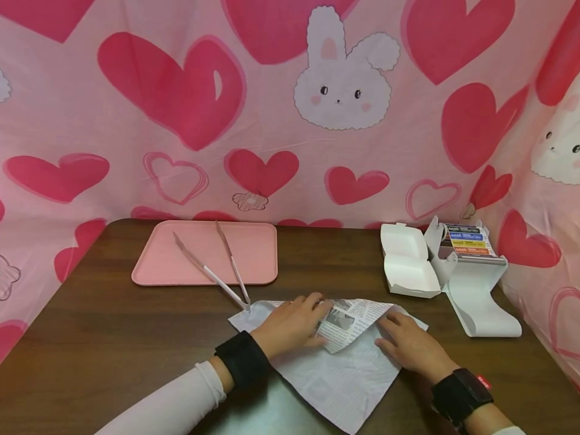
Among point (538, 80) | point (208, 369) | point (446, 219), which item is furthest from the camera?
point (446, 219)

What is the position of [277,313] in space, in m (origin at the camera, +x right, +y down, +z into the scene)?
(-0.020, 0.183, 0.487)

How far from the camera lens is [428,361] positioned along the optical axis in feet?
1.416

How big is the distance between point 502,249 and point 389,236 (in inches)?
10.46

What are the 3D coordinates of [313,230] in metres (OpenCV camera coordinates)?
(0.069, 0.042, 0.815)

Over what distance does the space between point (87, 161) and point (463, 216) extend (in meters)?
0.950

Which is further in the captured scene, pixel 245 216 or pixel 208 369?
pixel 245 216

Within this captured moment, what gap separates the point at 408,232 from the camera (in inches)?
30.63

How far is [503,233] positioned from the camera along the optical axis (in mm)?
642

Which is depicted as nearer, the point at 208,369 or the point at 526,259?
the point at 208,369

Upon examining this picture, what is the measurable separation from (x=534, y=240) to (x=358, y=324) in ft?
1.420

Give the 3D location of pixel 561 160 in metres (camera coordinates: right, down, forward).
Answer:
(0.528, -0.123, 0.511)

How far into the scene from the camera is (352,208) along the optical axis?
0.754 meters

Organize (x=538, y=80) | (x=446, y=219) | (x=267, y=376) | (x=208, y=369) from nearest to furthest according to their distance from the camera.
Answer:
(x=208, y=369) < (x=267, y=376) < (x=538, y=80) < (x=446, y=219)

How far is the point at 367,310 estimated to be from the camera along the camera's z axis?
54.4 cm

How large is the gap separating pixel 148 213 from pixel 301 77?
0.533m

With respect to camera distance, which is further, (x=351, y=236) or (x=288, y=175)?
(x=351, y=236)

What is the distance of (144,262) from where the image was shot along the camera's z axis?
25.42 inches

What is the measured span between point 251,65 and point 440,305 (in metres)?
0.667

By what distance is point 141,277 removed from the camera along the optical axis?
612 millimetres

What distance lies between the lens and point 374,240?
802 millimetres

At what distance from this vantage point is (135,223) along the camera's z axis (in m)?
0.784

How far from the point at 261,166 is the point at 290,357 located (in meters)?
0.422
